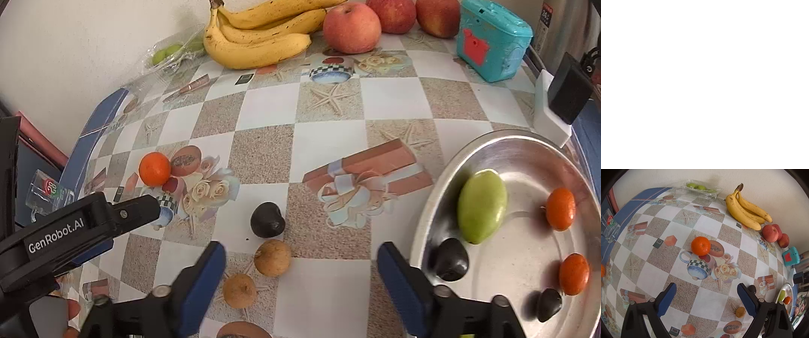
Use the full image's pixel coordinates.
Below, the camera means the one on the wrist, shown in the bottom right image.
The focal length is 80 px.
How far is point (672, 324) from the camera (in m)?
0.111
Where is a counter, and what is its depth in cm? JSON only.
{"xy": [707, 304], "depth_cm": 14.1}
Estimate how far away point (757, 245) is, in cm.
21.9
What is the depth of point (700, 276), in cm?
15.8
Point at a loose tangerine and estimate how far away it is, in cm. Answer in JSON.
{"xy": [700, 245], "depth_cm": 14.4}
